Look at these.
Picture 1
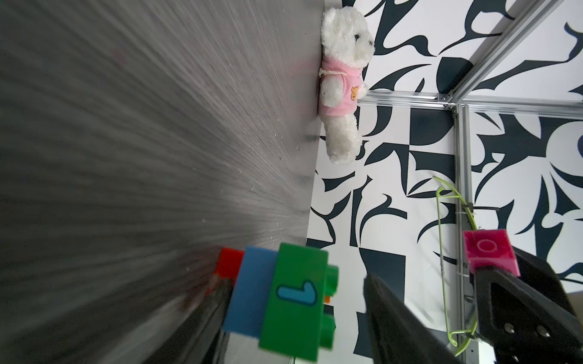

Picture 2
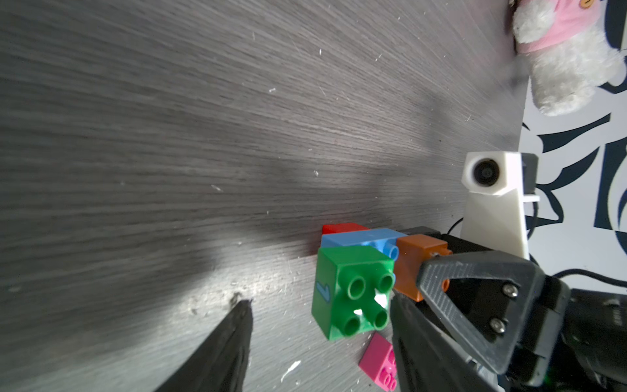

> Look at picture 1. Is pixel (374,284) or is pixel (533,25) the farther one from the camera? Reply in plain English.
Pixel (533,25) is further away.
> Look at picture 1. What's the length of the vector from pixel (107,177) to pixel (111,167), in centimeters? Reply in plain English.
Around 0.2 centimetres, point to point.
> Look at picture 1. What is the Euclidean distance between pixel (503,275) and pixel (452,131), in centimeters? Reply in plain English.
It's about 60.5 centimetres.
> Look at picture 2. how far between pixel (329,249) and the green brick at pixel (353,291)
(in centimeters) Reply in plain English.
I'd say 2.1 centimetres.
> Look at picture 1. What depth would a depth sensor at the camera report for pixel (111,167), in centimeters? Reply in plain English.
Approximately 5.0 centimetres.
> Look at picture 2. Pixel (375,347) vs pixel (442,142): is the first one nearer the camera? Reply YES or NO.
YES
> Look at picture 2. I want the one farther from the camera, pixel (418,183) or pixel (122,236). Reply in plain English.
Pixel (418,183) is more distant.
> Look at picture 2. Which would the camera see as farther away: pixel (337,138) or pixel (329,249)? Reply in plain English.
My answer is pixel (337,138).
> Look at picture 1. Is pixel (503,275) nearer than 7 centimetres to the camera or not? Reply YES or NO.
NO
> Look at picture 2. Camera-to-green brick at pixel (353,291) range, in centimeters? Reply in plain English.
Approximately 9.3 centimetres.
